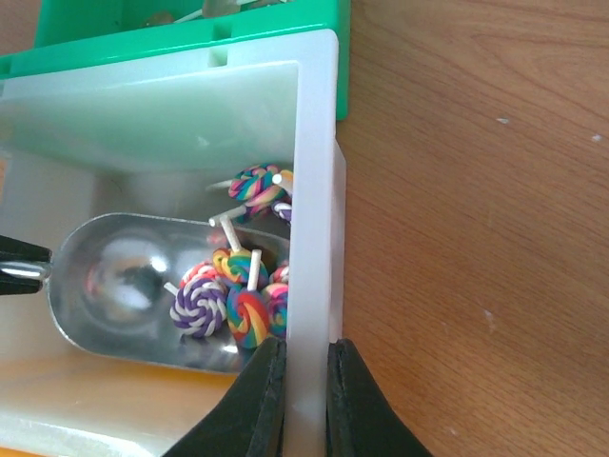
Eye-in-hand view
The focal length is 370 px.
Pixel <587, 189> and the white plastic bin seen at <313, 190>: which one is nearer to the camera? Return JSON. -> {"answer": "white plastic bin seen at <313, 190>"}
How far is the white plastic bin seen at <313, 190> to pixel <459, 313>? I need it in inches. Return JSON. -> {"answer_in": 3.8}
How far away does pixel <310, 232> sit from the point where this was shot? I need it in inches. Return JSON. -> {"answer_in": 3.6}
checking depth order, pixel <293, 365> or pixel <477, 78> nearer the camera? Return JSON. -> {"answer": "pixel <293, 365>"}
